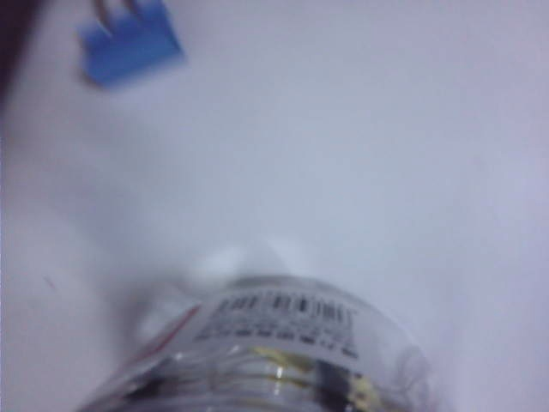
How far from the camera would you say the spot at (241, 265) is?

approx. 11.5 centimeters

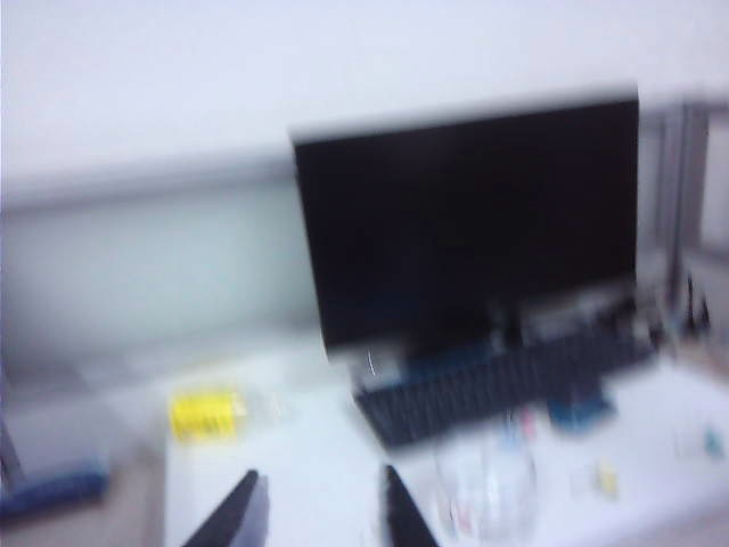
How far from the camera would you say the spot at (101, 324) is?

approx. 74.5 centimeters

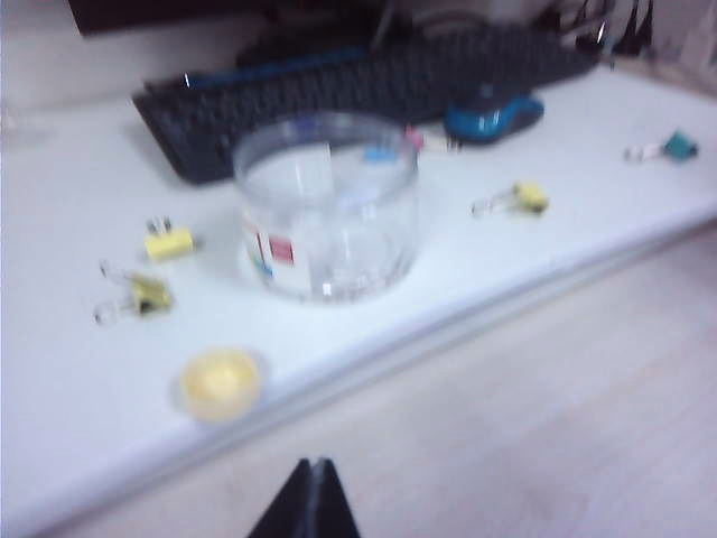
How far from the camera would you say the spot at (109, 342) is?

approx. 25.5 centimeters

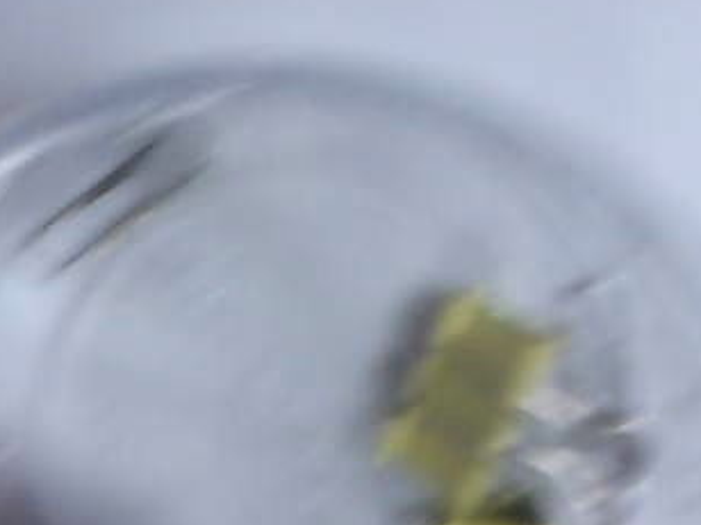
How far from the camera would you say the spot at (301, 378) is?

approx. 14.9 centimeters

